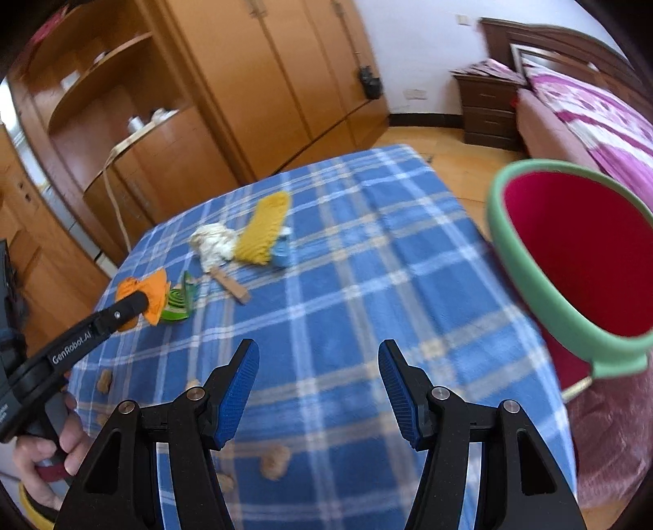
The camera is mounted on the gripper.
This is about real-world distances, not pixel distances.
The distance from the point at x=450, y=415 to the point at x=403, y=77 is 2.213 meters.
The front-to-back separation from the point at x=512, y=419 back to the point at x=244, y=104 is 0.662 meters.
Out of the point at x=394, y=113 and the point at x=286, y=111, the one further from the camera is the point at x=394, y=113.
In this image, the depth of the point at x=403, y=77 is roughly 1.432 meters.
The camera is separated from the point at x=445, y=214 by 0.219 meters.
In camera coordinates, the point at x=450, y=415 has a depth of 0.062 meters.
